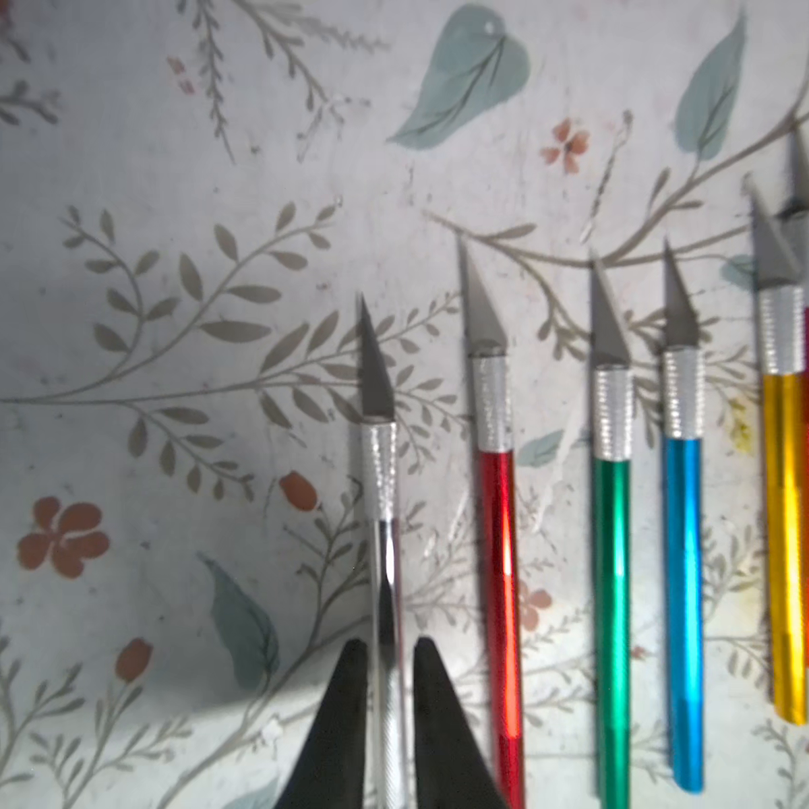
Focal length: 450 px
Q: Quick check: does the shiny red knife at (497, 561) need to move right to match the stationary gripper's horizontal position?
A: No.
Q: robot gripper, reach the thin silver metal carving knife at (385, 532): which vertical image direction?
A: Up.
Q: gripper needs to line up with the blue knife at (684, 561) — move left or right?
A: Right.
